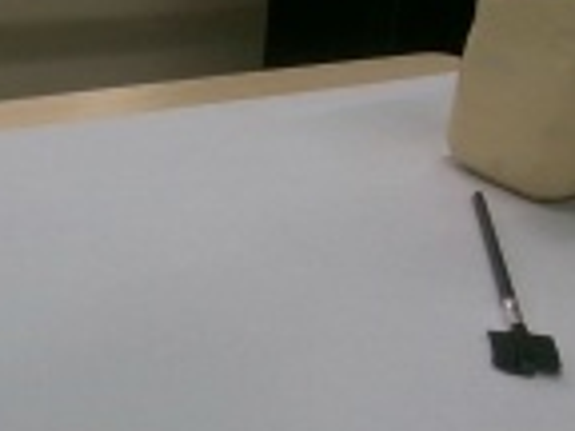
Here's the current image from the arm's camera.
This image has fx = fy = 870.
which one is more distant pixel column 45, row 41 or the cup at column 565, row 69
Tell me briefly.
Pixel column 45, row 41, it's more distant.
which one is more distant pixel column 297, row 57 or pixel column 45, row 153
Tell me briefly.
Pixel column 297, row 57, it's more distant.
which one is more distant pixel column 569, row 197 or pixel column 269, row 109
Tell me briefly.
Pixel column 269, row 109, it's more distant.
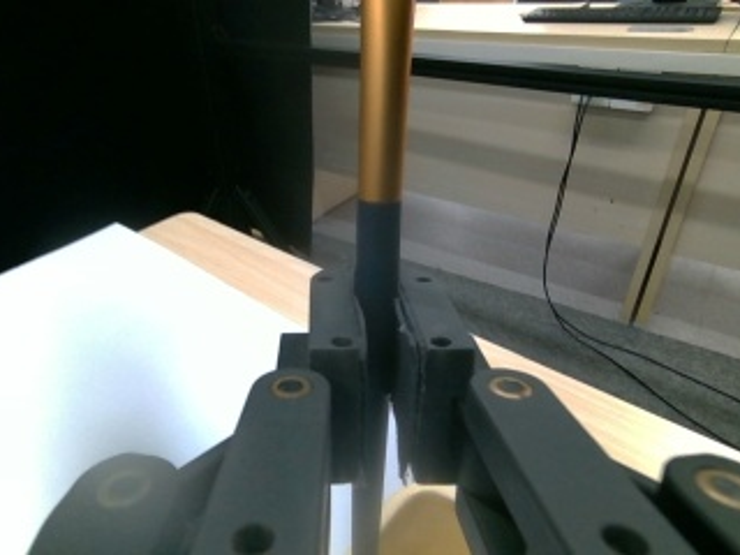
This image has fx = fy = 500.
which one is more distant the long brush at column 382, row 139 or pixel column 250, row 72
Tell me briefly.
Pixel column 250, row 72, it's more distant.
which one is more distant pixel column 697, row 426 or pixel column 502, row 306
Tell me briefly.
Pixel column 502, row 306, it's more distant.
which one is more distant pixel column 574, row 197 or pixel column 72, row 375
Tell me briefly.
Pixel column 574, row 197, it's more distant.
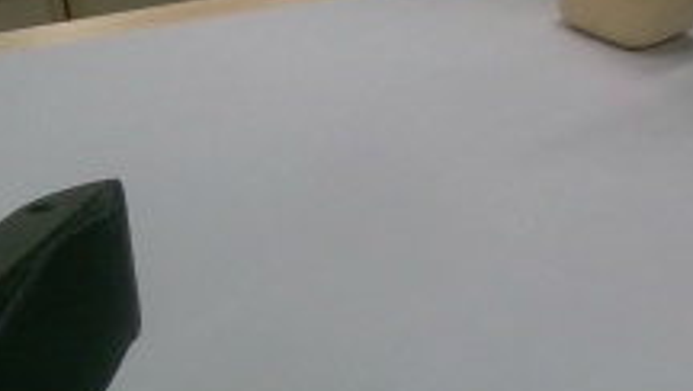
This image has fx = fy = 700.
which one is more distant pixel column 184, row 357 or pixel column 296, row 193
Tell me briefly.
Pixel column 296, row 193, it's more distant.
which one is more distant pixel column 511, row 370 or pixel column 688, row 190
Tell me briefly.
Pixel column 688, row 190, it's more distant.
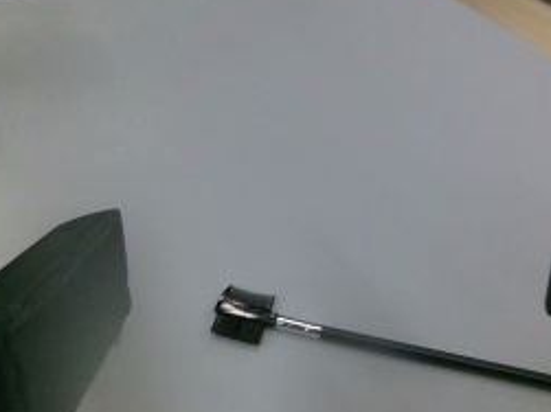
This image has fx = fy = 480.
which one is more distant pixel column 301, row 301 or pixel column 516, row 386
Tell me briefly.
Pixel column 301, row 301, it's more distant.
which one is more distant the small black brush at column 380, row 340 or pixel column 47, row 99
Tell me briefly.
Pixel column 47, row 99, it's more distant.
